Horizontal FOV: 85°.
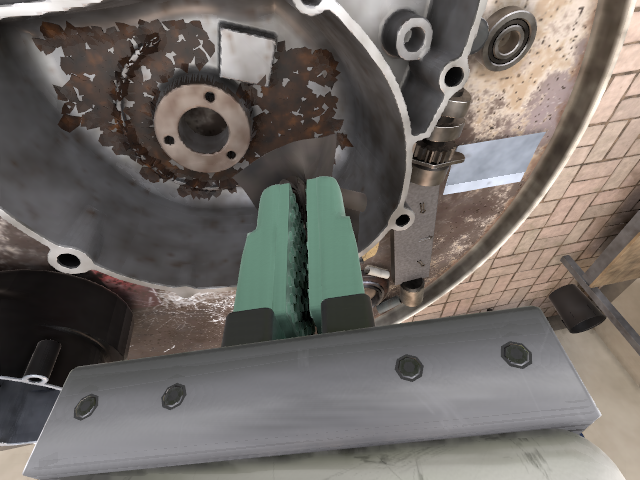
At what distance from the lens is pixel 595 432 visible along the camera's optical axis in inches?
90.40

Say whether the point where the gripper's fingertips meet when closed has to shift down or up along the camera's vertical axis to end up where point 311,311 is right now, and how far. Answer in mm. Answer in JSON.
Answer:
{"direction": "down", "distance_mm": 24}

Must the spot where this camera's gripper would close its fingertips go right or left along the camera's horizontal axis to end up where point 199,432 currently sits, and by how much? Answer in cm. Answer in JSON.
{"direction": "left", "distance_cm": 1.6}

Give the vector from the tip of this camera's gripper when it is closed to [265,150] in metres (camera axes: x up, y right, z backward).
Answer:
(0.048, -0.029, -0.083)

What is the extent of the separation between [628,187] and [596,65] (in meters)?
2.093

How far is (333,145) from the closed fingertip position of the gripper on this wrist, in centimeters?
3.3

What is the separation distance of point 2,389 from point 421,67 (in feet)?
1.314

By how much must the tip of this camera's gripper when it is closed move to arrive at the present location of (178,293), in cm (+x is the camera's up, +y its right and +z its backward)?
(-3.4, -6.7, -4.3)

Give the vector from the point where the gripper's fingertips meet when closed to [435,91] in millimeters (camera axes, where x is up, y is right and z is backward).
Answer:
(53, 51, -11)

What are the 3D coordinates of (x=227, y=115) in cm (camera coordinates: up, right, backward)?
(6.4, -4.8, -17.9)

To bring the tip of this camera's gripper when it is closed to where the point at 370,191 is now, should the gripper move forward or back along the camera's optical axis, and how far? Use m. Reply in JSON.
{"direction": "forward", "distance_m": 0.060}

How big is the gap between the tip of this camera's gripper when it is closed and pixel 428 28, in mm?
89

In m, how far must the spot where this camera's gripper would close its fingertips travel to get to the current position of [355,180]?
0.085

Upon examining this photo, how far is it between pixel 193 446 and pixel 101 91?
186 mm

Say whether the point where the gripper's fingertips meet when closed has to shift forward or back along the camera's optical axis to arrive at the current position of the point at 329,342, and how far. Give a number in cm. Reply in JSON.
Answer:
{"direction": "back", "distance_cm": 6.5}

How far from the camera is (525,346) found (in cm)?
5.9

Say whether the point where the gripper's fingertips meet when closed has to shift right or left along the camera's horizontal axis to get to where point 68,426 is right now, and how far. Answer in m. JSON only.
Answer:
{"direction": "left", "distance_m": 0.042}

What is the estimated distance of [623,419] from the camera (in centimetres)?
233.7

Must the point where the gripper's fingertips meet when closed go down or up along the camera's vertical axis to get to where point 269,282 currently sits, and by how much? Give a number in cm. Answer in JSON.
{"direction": "down", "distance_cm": 1.8}

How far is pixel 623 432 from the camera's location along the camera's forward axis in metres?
2.287
